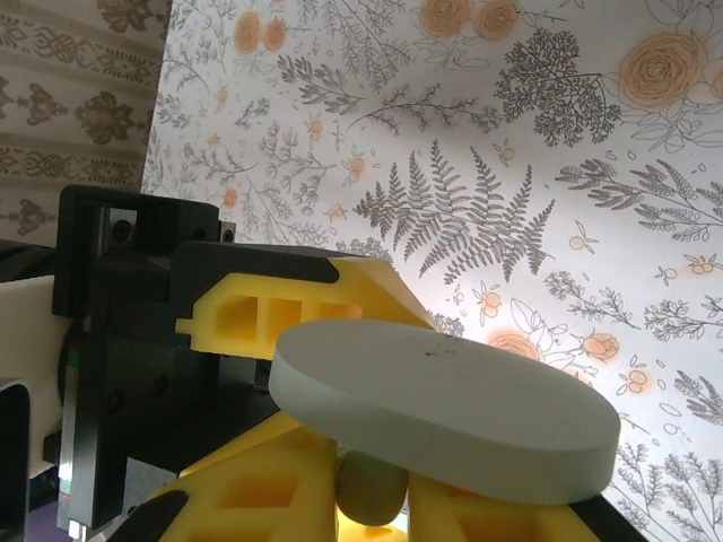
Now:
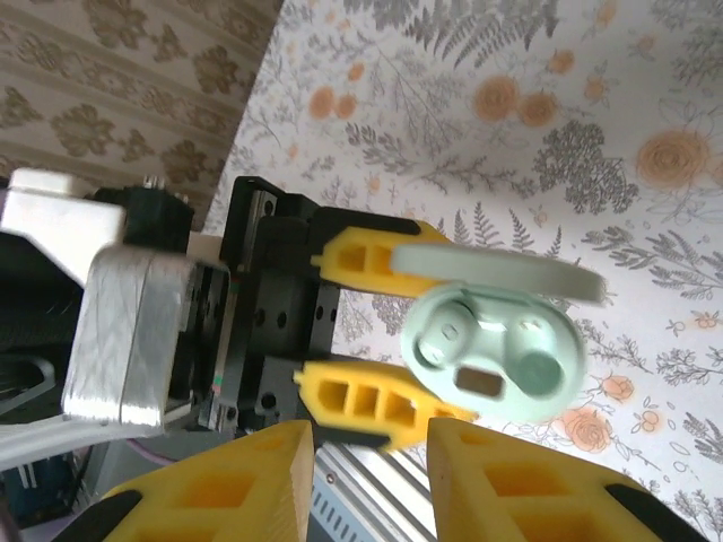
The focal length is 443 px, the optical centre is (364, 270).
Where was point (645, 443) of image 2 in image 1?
[632, 404]
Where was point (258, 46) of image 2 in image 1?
out of view
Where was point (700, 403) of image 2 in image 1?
[694, 359]
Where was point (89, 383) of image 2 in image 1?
out of view
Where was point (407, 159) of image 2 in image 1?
[350, 95]
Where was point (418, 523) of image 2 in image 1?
hidden
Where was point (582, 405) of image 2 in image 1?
[562, 367]
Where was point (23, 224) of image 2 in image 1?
out of view
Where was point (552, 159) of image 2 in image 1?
[518, 81]
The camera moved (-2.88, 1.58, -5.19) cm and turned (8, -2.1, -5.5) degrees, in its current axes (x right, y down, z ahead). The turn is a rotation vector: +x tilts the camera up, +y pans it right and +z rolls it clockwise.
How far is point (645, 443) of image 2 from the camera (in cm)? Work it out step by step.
Same point in image 1: (632, 404)
Lens distortion: small
With the camera's turn undone = (632, 404) rotated by (-8, 2.1, 5.5) degrees = (653, 508)
Shift in y = 508 − 443 = 65 px
Pixels from centre = 508 − 270 = 238 px
Depth = (focal length × move down − pixels from centre × move ahead) ÷ shift = (443 × 1.58 − 238 × (-5.19)) ÷ 65 = (699.94 − (-1235.22)) ÷ 65 = 1935.16 ÷ 65 = 29.8 cm
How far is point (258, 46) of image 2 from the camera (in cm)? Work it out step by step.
Same point in image 1: out of view, so can't triangulate
Depth ≈ 66.1 cm
